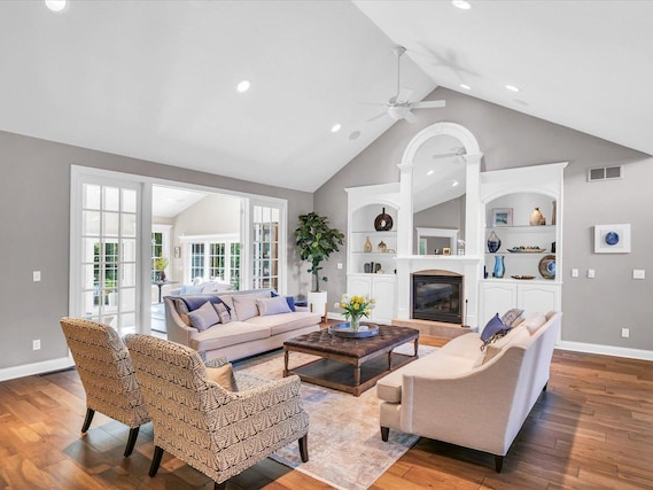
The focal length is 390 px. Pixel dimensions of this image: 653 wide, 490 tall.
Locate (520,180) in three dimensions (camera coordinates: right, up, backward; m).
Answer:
(2.98, 0.98, -5.98)

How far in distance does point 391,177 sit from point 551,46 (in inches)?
163

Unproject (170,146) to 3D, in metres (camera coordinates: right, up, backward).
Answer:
(-2.15, 1.36, -5.47)

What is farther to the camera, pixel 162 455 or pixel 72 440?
pixel 72 440

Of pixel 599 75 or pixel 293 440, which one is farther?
pixel 599 75

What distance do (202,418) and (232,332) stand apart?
2746mm

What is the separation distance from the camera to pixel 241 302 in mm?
5465

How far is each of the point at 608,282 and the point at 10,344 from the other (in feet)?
24.0

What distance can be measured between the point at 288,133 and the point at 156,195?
4.30m

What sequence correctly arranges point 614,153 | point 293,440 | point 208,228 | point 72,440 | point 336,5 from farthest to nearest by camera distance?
point 208,228, point 614,153, point 336,5, point 72,440, point 293,440

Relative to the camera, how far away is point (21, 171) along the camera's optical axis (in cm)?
437

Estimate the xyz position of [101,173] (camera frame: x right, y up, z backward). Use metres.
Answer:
(-2.86, 0.90, -5.06)

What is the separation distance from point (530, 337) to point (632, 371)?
9.87 feet

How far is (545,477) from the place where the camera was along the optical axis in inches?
95.3

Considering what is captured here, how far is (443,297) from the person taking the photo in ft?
21.9

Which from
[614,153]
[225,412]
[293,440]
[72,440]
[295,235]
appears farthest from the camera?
[295,235]

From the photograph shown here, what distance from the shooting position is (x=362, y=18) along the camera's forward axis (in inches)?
189

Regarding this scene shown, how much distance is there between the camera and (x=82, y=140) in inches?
188

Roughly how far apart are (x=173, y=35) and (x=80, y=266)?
2.94 m

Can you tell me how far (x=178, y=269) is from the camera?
10452mm

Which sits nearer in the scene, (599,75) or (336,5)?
(599,75)

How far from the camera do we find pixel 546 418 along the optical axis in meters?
3.28

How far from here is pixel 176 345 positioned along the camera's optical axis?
210 centimetres
